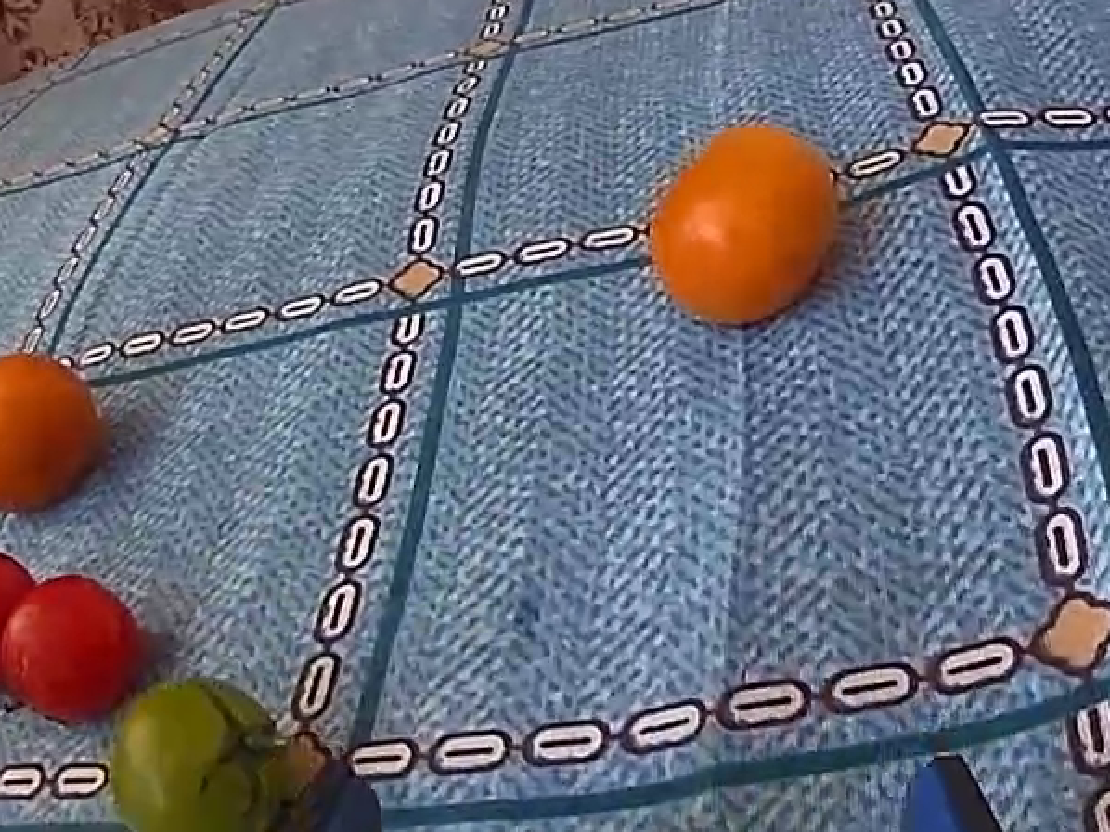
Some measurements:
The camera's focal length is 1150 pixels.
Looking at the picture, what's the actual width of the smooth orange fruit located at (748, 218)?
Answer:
3.4 centimetres
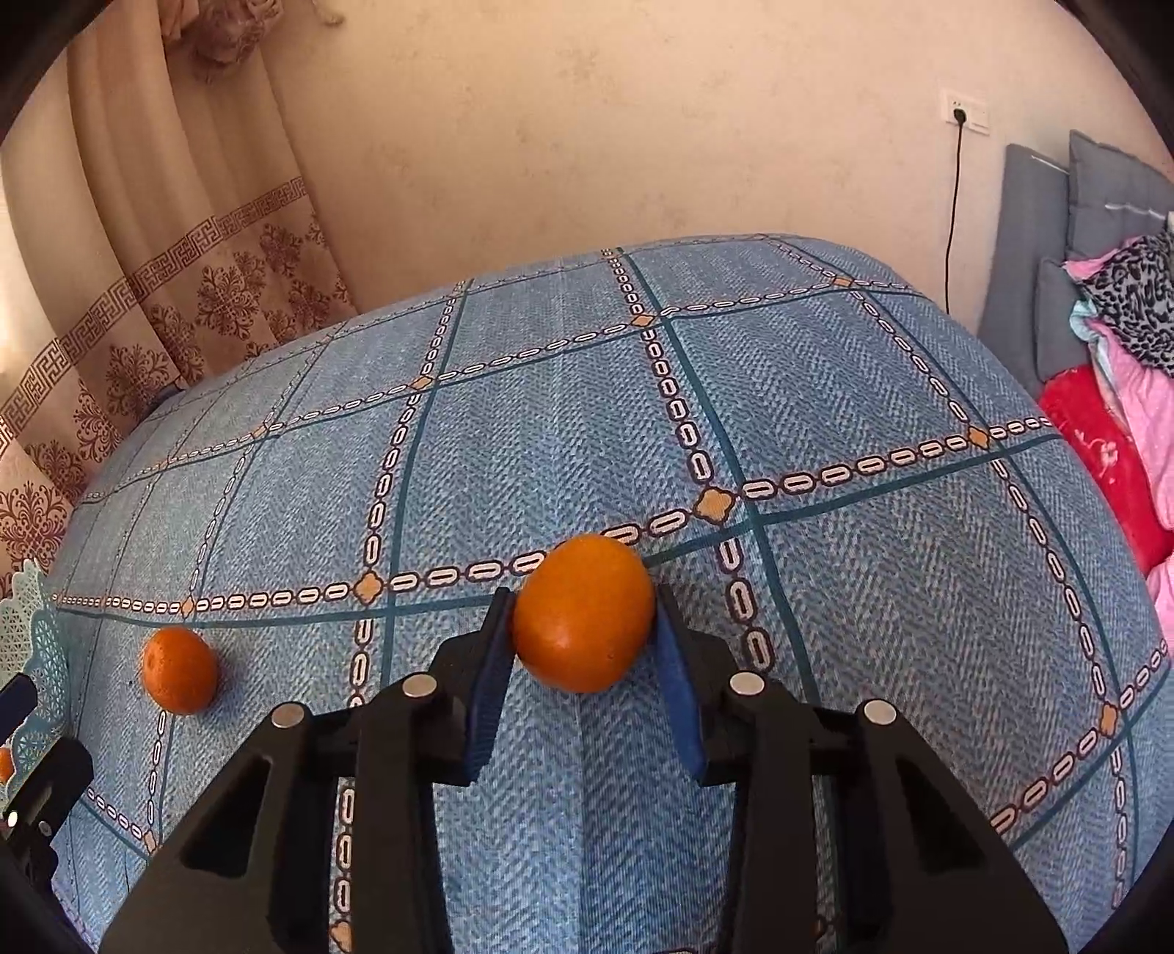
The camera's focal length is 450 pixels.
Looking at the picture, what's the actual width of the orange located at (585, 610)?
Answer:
3.3 centimetres
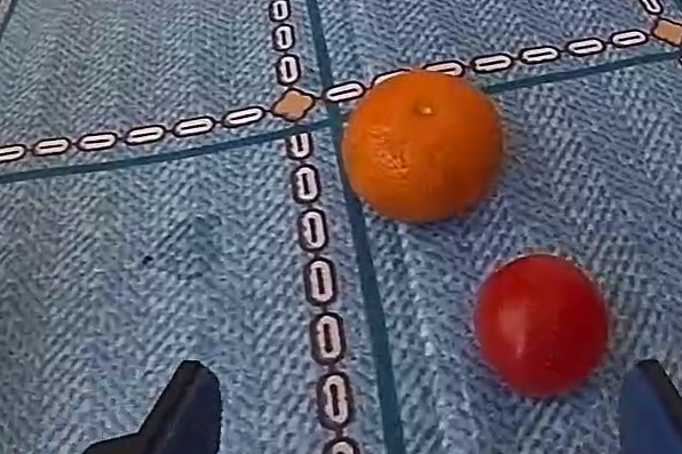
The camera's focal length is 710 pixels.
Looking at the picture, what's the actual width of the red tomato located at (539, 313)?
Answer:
2.7 centimetres
